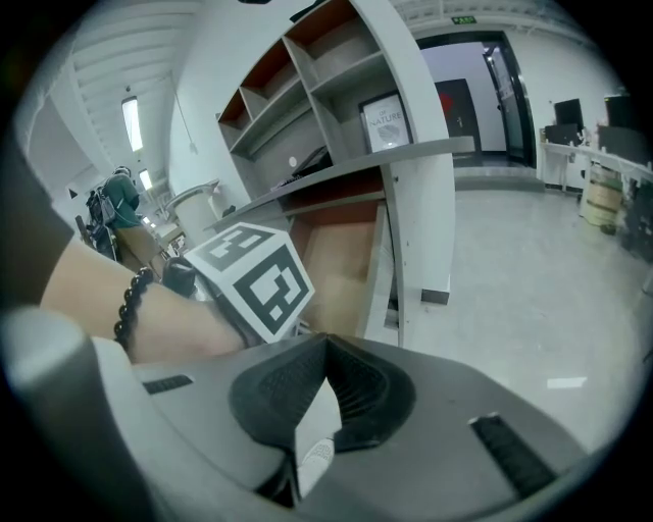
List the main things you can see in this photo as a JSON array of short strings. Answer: ["gripper", "person's arm", "black bead bracelet", "cube with black-and-white markers", "shelving unit", "framed sign", "person in a green top", "doorway", "exit sign", "desk", "monitors", "ceiling lights"]
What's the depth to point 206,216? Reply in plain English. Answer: Around 102.7 cm.
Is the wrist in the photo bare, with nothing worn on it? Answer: No, it has a bracelet.
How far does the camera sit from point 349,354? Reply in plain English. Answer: Maybe 7.8 cm.
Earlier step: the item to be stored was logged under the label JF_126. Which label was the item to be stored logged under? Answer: The item was logged under the label JF_126.
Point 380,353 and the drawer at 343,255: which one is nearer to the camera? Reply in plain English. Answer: point 380,353
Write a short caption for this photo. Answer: A hand-held gripper with a marker cube works near a shelving unit in a bright office.
